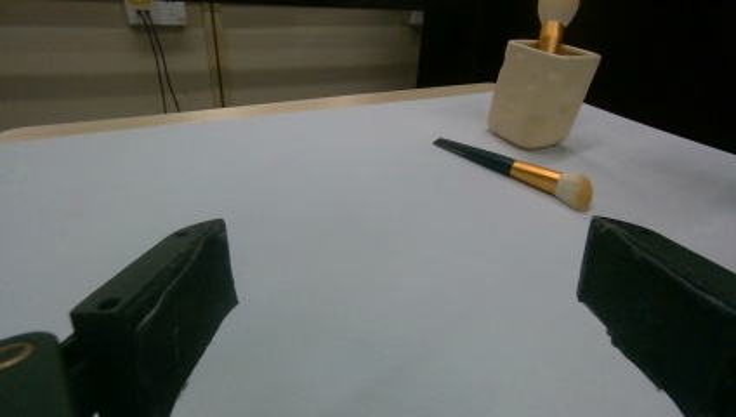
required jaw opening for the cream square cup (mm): 99
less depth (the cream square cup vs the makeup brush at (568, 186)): makeup brush
